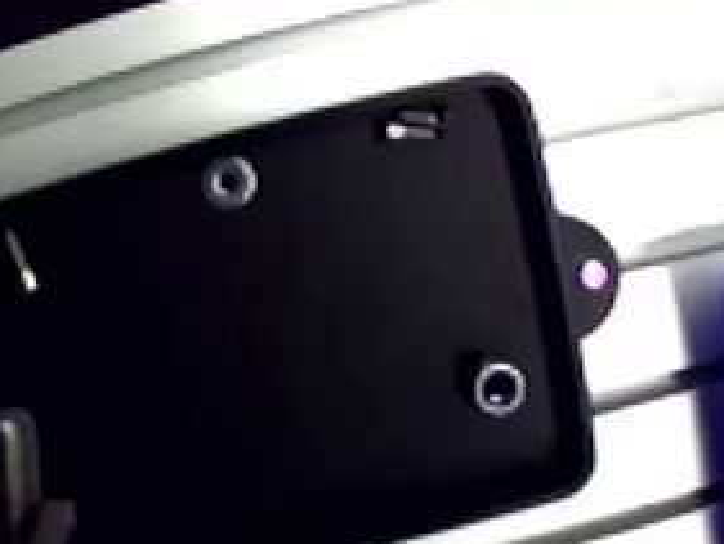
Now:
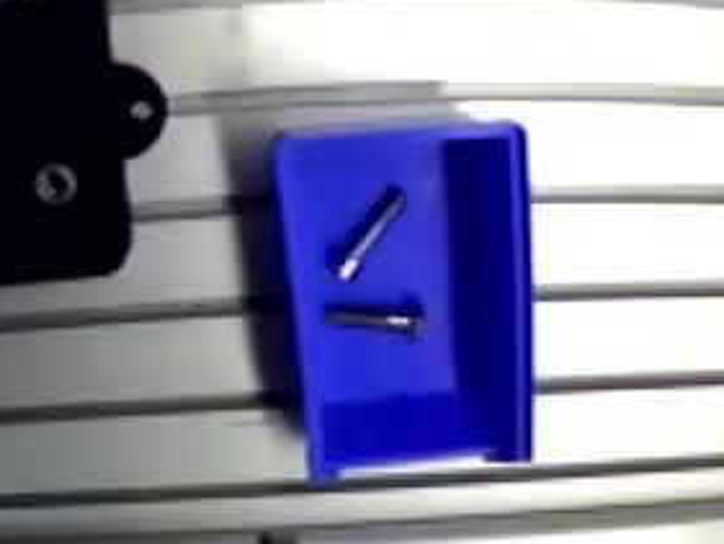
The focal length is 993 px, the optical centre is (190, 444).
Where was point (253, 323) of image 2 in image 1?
[714, 515]
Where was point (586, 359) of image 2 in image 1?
out of view
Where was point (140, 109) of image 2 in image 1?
[593, 274]
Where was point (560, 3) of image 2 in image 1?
out of view
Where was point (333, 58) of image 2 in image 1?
out of view
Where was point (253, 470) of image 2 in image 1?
out of view
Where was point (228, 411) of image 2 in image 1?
out of view
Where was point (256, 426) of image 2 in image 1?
out of view
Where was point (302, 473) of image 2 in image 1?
out of view
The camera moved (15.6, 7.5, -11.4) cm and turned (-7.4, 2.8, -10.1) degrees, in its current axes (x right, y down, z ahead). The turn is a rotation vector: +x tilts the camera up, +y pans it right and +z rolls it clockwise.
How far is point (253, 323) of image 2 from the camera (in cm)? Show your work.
Same point in image 1: (714, 515)
Lens distortion: too large to triangulate
Depth by eye: about 47.9 cm
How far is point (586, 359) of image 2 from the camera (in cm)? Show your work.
Same point in image 1: out of view, so can't triangulate
Depth by eye: about 47.3 cm
